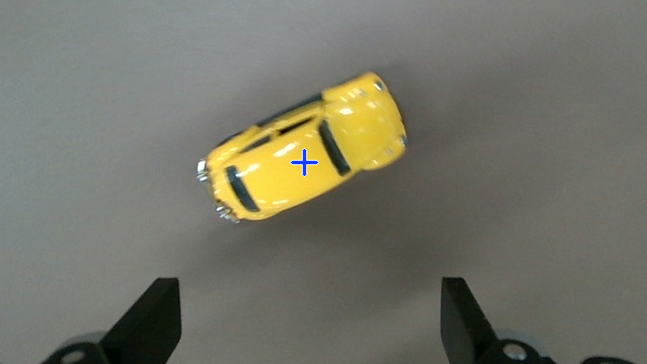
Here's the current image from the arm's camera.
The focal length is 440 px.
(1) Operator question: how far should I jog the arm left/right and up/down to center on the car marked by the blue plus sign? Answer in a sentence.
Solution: Before approaching the car marked by the blue plus sign, the arm must first move 0.7 cm left and 3.7 cm up.
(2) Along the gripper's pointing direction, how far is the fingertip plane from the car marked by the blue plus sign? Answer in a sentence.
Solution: Looking down the gripper's axis, the fingertips are behind the car marked by the blue plus sign by 5.3 cm.
